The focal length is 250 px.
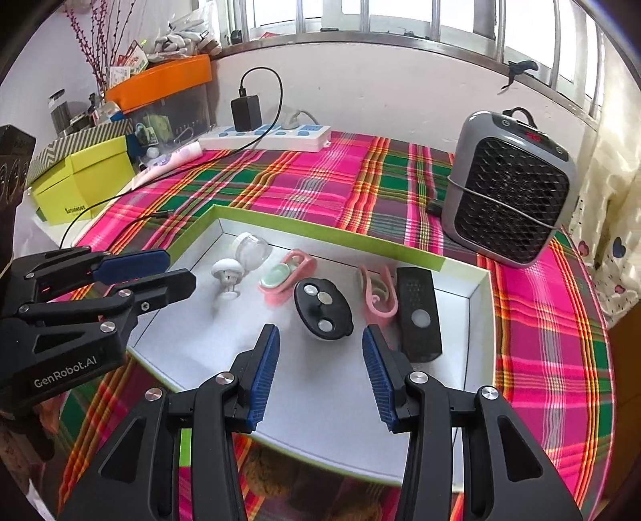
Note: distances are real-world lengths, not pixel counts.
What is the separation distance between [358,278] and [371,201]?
0.376ft

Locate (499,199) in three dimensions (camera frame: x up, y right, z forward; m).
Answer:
(0.057, 0.148, 0.157)

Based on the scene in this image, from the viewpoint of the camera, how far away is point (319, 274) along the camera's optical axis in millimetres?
195

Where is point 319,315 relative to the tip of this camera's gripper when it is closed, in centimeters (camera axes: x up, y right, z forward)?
(0.9, -0.1, 1.8)

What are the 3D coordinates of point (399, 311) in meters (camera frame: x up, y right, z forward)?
(-0.028, 0.052, 0.151)

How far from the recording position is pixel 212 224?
215 millimetres

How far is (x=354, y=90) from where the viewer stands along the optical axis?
1.344ft

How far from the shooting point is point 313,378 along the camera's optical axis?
0.467ft

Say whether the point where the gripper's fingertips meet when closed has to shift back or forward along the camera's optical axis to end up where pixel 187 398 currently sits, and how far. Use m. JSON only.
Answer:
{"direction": "back", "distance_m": 0.063}

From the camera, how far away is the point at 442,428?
5.1cm

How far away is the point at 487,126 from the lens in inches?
5.15

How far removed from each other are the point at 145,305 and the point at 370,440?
14.3 centimetres

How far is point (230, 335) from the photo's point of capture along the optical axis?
162 millimetres

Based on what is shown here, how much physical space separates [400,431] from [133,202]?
0.425 m

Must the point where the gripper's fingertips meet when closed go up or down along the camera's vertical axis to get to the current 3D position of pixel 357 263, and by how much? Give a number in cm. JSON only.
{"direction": "up", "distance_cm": 4.1}

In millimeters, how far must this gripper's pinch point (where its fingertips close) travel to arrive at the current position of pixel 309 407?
46

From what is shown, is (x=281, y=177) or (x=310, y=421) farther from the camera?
(x=281, y=177)

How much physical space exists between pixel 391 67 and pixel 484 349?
501mm

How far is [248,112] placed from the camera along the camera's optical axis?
1.168 ft

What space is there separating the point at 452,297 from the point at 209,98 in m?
0.698

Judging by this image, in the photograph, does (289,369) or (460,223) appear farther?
(460,223)

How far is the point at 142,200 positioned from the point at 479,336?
1.442 ft

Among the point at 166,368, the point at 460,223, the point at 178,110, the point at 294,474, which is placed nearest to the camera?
the point at 294,474

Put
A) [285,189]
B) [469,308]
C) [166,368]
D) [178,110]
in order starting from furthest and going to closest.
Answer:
1. [178,110]
2. [285,189]
3. [469,308]
4. [166,368]

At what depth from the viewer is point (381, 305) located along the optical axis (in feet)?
0.521

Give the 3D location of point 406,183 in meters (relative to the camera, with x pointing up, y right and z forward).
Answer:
(0.111, 0.113, 0.293)

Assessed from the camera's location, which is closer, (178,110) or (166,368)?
(166,368)
